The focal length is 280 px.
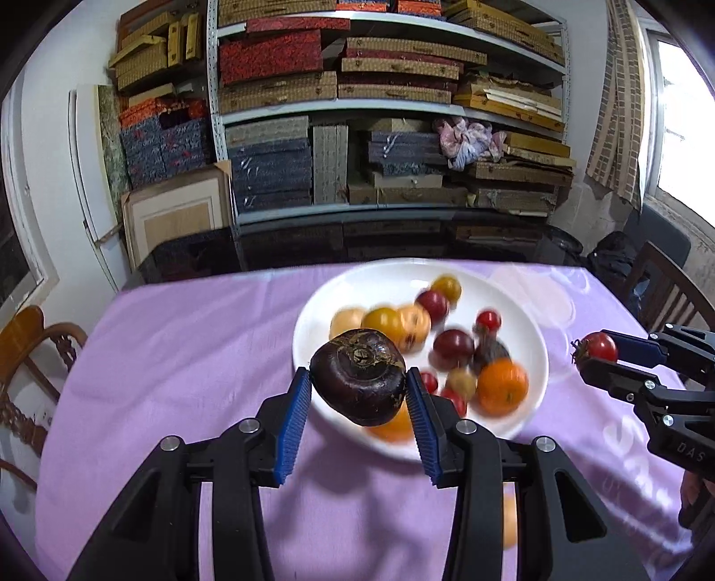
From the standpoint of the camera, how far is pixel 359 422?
0.112m

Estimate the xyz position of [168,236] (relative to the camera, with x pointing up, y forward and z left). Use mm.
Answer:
(334, 1093, 944)

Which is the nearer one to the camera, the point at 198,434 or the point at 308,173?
the point at 198,434

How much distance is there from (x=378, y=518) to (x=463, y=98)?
1.487m

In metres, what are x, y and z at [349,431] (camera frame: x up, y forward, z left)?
(-0.091, 0.181, 0.007)

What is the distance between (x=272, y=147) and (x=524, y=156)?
48.88 inches

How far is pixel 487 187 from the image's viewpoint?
3.952ft

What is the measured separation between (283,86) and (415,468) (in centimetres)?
131.7

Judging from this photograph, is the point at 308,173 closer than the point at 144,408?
No

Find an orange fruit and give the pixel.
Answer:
(510, 521)

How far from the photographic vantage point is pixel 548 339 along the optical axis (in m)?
0.286

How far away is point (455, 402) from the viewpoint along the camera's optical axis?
0.196 metres

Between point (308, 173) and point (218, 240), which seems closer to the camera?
point (218, 240)

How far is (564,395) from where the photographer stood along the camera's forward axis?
22.3 cm

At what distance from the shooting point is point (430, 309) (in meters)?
0.282

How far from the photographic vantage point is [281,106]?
944 mm

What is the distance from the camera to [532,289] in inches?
14.47

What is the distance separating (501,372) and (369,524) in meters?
0.157
